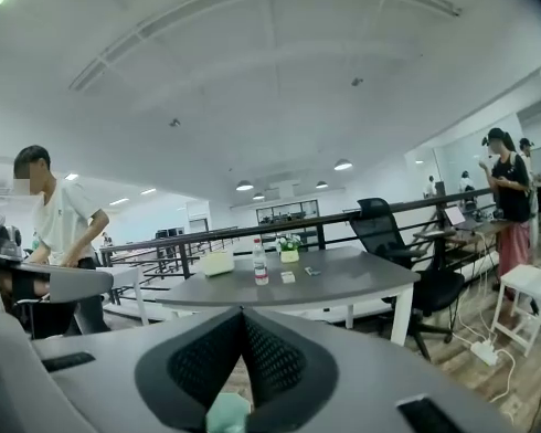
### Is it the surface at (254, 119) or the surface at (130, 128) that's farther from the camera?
The surface at (254, 119)

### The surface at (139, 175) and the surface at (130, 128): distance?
0.83m

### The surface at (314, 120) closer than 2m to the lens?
No

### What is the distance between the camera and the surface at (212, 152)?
3.97m

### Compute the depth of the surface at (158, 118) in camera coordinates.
2.40m

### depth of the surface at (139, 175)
2.36m

